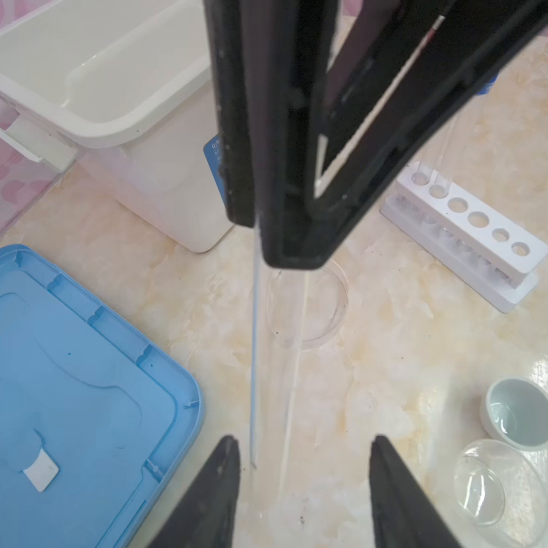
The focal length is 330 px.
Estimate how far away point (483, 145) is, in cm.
40.0
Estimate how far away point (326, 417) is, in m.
0.27
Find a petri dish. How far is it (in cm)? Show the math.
Pixel: (499, 489)
Edge pixels: (471, 523), (532, 466)
Apparent span = √((532 − 471)² + (523 − 466)²) = 83 px
Physical span ≈ 5.9 cm
Distance from the camera = focal length × physical span ÷ apparent span = 330 × 5.9 ÷ 83 = 23.5 cm
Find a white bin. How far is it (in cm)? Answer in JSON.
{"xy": [97, 66], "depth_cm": 36.8}
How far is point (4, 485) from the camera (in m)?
0.27
